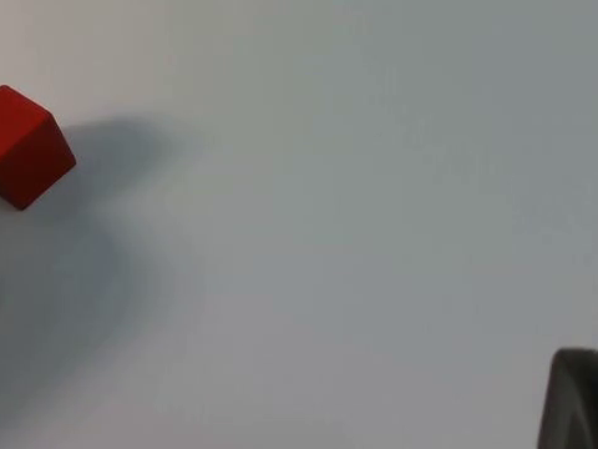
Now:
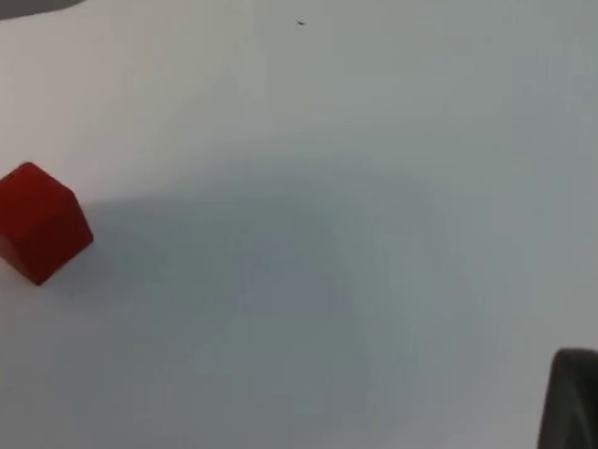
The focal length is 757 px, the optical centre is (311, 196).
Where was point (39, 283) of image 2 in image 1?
[21, 208]
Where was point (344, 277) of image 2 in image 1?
[331, 191]
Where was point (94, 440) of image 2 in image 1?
[84, 357]
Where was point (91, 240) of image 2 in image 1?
[74, 164]
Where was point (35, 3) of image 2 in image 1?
out of view
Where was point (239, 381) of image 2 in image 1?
[228, 295]
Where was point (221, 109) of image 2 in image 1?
[201, 29]
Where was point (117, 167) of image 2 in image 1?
[97, 92]
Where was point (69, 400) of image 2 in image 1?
[57, 320]
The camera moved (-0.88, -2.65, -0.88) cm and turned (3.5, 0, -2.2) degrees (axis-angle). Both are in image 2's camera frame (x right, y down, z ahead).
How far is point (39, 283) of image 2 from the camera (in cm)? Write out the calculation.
Same point in image 1: (21, 208)
Lens distortion: small
With the camera's turn undone = (21, 208) rotated by (-3.5, 0, 2.2) degrees = (19, 243)
Disparity in y = 243 − 283 = -40 px
Pixels from centre = 243 − 196 = 47 px
Depth = (focal length × move down − pixels from centre × move ahead) / disparity = (757 × (-2.65) − 47 × (-0.88)) / (-40) = (-2006.05 − (-41.36)) / (-40) = -1964.69 / (-40) = 49.1 cm
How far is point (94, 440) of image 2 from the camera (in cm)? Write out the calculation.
Same point in image 1: (84, 357)
Lens distortion: small
With the camera's turn undone = (84, 357) rotated by (-3.5, 0, 2.2) degrees = (74, 397)
Disparity in y = 397 − 440 = -43 px
Pixels from centre = 397 − 196 = 201 px
Depth = (focal length × move down − pixels from centre × move ahead) / disparity = (757 × (-2.65) − 201 × (-0.88)) / (-43) = (-2006.05 − (-176.88)) / (-43) = -1829.17 / (-43) = 42.5 cm
